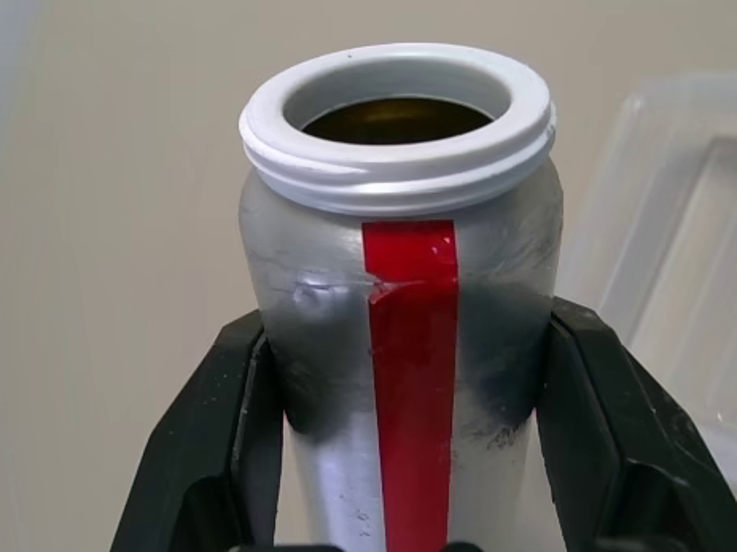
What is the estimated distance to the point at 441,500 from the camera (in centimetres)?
10.3

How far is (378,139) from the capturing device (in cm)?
10.5

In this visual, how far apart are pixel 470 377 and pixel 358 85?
49 millimetres

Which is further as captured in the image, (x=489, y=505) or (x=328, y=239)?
(x=489, y=505)

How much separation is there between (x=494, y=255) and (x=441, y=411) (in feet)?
0.084

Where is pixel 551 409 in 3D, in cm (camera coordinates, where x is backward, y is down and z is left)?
(-10.2, 2.2, -3.0)

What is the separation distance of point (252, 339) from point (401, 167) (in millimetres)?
40

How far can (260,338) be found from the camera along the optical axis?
0.102 meters

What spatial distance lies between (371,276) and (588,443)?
3.7 centimetres

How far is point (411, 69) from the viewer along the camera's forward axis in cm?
10.1

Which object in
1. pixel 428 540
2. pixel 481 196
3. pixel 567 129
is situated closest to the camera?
pixel 481 196

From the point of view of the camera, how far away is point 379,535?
0.357 ft

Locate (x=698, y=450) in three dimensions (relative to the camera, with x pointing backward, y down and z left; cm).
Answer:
(-7.7, 2.2, -4.1)

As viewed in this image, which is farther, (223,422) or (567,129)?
(567,129)

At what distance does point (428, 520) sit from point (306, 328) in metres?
0.043

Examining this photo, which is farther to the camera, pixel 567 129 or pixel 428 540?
pixel 567 129

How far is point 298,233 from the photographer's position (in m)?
0.082

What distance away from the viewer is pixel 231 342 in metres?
0.099

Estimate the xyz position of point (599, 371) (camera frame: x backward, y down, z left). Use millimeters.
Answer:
(-90, 14, -33)

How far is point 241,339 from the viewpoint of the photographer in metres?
0.100

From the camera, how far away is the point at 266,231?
0.282 feet

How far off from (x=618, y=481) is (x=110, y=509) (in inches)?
14.21

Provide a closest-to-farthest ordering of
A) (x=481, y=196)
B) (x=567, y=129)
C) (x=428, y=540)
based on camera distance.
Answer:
1. (x=481, y=196)
2. (x=428, y=540)
3. (x=567, y=129)
